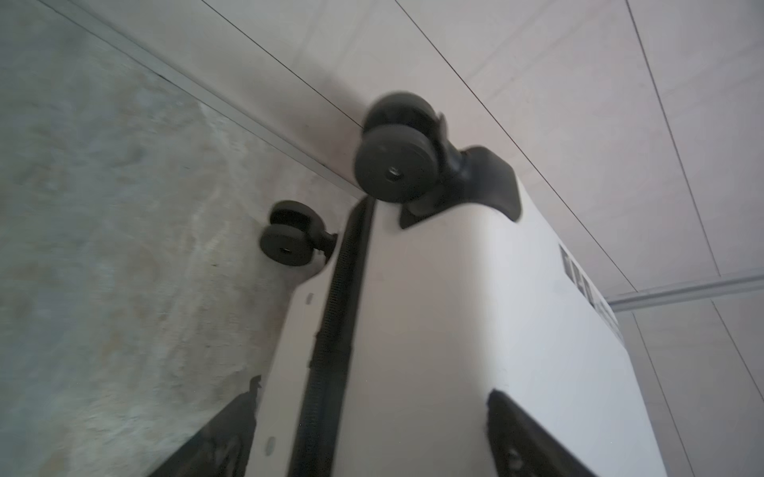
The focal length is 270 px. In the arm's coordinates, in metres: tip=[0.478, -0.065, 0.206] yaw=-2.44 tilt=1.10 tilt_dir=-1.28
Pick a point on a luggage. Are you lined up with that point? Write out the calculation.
Luggage: at (455, 330)
Spot straight below the gripper: (226, 407)
Error right in the image ≈ 0.034 m
Error up in the image ≈ 0.026 m
Image right, in the arm's axes = (cos(yaw), sin(yaw)) = (cos(-2.44), sin(-2.44)) = (-0.764, -0.645)
Image up, in the arm's axes = (-sin(yaw), cos(yaw)) = (0.645, -0.764)
Move = error right · image right + error up · image up = 0.034 · (-0.764, -0.645) + 0.026 · (0.645, -0.764) = (-0.009, -0.042) m
New position = tip + move = (0.478, -0.065) + (-0.009, -0.042) = (0.469, -0.107) m
Length of the move = √((-0.009)² + (-0.042)²) = 0.043 m
Lined up (within 0.02 m)? 0.043 ≥ 0.02, so no
